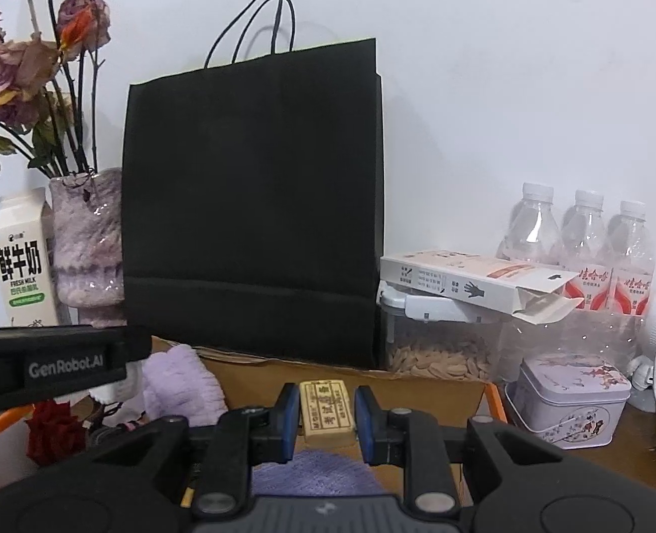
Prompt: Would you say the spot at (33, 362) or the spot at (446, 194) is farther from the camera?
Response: spot at (446, 194)

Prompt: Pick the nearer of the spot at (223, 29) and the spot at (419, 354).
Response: spot at (419, 354)

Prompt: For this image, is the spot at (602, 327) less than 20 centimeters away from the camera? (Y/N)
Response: N

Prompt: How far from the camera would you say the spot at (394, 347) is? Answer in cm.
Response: 31.0

